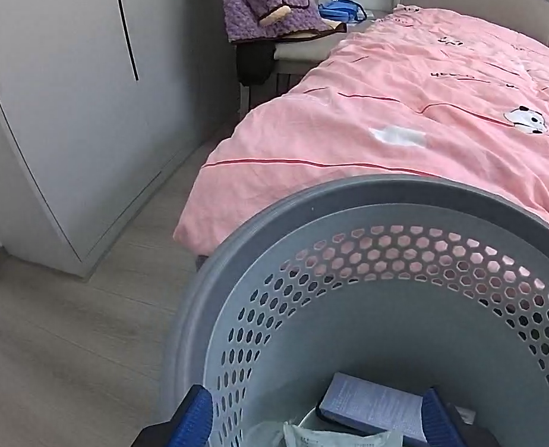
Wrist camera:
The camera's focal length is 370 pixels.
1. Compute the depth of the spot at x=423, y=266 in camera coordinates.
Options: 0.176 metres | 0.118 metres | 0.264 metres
0.264 metres
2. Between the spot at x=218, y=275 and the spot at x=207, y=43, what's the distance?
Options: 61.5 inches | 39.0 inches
61.5 inches
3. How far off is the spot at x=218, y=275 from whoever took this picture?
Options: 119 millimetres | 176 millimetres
176 millimetres
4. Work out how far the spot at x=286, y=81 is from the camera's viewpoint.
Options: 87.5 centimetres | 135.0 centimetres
135.0 centimetres
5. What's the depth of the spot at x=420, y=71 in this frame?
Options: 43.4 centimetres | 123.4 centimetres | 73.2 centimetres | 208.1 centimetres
73.2 centimetres
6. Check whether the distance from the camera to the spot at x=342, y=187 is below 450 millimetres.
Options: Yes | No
Yes
